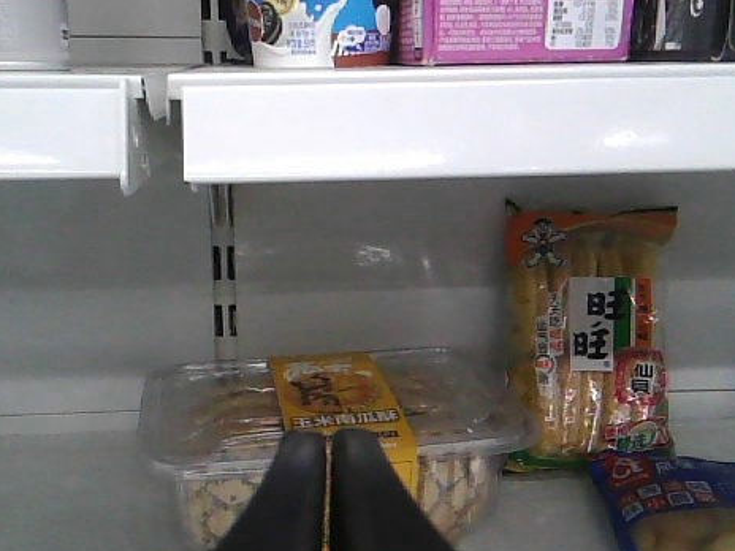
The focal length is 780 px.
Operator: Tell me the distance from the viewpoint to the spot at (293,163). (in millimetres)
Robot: Roughly 230 millimetres.
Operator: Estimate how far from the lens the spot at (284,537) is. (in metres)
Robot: Roughly 0.084 metres.
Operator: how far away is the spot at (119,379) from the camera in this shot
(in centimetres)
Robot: Roughly 64.5 centimetres.
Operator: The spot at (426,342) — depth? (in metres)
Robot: Roughly 0.663 metres.
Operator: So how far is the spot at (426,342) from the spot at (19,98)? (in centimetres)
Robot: Roughly 46.0 centimetres.
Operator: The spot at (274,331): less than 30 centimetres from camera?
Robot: Nope.
